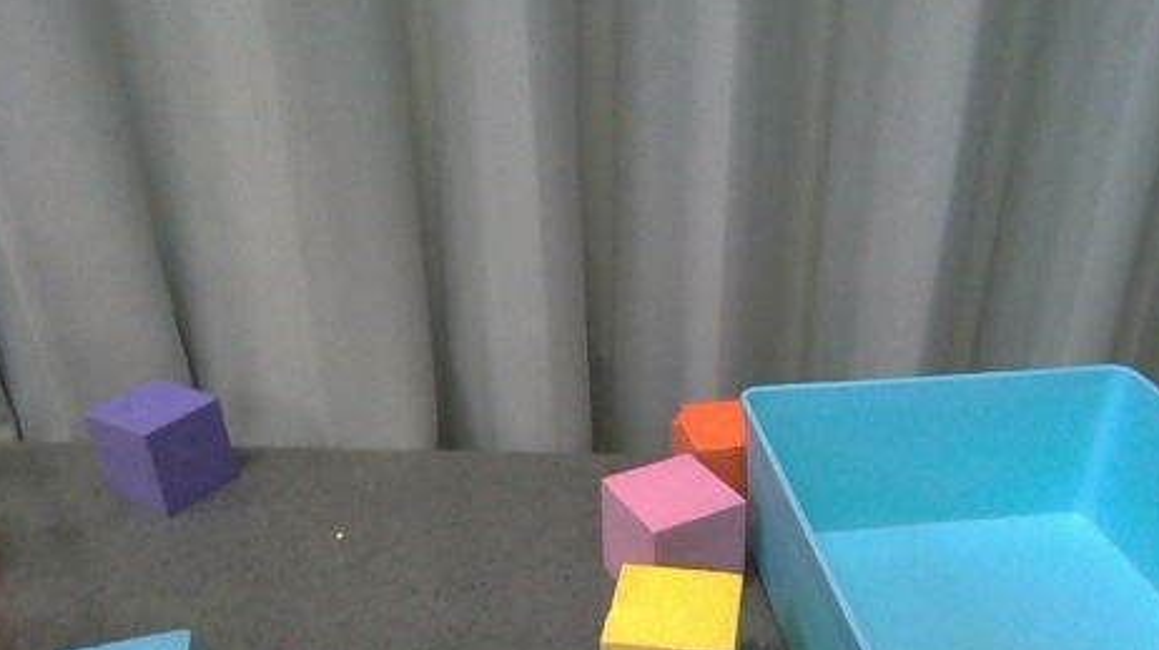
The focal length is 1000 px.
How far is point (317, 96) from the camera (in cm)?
58.3
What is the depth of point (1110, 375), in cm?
59.0
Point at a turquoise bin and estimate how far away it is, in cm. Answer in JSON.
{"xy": [992, 550], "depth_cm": 59.6}
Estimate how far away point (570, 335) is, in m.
0.678
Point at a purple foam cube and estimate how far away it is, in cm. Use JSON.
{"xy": [161, 437], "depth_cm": 61.7}
